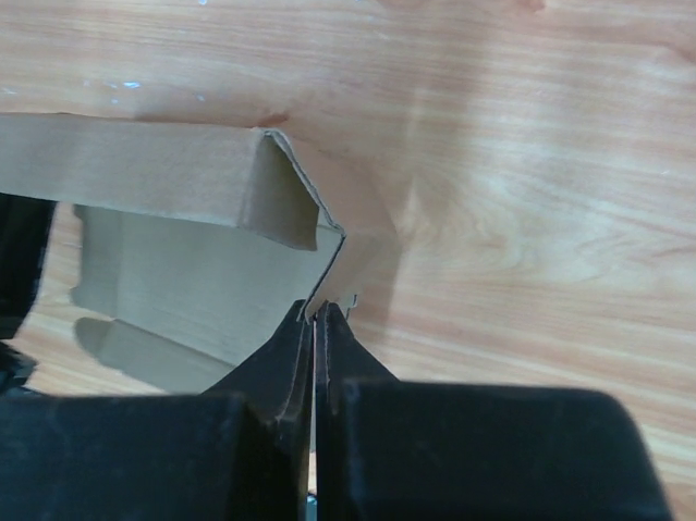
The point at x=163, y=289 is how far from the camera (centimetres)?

It's 25.0 centimetres away.

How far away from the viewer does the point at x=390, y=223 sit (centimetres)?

Roughly 20.3 centimetres from the viewpoint.

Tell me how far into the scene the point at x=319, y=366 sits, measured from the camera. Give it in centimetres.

The point at x=319, y=366 sits about 9.3 centimetres away.

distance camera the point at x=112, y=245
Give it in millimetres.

Approximately 250 millimetres.

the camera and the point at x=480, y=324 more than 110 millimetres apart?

yes

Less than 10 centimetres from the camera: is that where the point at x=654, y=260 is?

no

